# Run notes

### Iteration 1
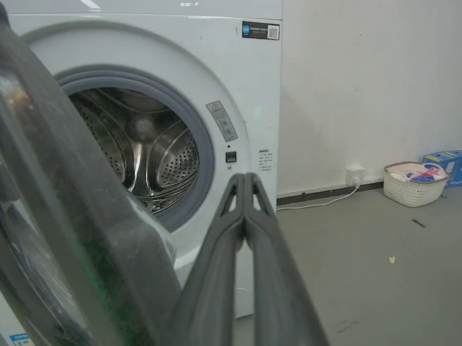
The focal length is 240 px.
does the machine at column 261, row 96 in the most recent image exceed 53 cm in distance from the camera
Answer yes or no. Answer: No.
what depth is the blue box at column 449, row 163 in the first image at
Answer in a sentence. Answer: In camera coordinates, the blue box at column 449, row 163 in the first image has a depth of 119.3 cm.

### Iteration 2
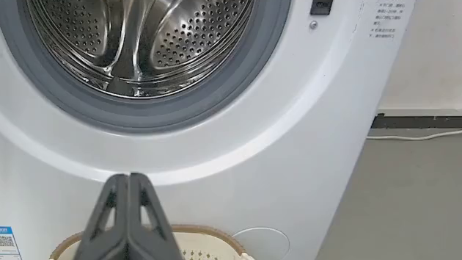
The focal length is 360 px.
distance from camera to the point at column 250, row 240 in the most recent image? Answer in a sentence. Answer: From where the picture was taken, the point at column 250, row 240 in the most recent image is about 61.1 cm away.
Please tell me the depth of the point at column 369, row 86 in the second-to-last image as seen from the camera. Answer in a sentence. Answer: The point at column 369, row 86 in the second-to-last image is at a depth of 104.1 cm.
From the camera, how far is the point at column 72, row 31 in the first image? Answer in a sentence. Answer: Looking through the camera, the point at column 72, row 31 in the first image is about 34.9 cm away.
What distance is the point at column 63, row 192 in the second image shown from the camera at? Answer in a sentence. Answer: The distance from the camera to the point at column 63, row 192 in the second image shown is 49.8 cm.
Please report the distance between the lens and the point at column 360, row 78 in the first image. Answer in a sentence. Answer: The distance between the camera and the point at column 360, row 78 in the first image comes out to 102.1 cm.
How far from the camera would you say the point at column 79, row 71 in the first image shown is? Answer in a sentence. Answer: The estimated depth of the point at column 79, row 71 in the first image shown from the camera is 37.3 cm.
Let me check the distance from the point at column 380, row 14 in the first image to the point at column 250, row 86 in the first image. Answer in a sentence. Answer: Measured point to point, the point at column 380, row 14 in the first image and the point at column 250, row 86 in the first image are 95.8 cm apart.
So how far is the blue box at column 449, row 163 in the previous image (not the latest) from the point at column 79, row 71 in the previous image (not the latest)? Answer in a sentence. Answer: The distance of the blue box at column 449, row 163 in the previous image (not the latest) from the point at column 79, row 71 in the previous image (not the latest) is about 168.2 cm.
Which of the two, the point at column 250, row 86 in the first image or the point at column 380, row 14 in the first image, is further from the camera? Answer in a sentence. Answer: Of the pair the point at column 250, row 86 in the first image and the point at column 380, row 14 in the first image, the one farther out is the point at column 380, row 14 in the first image.
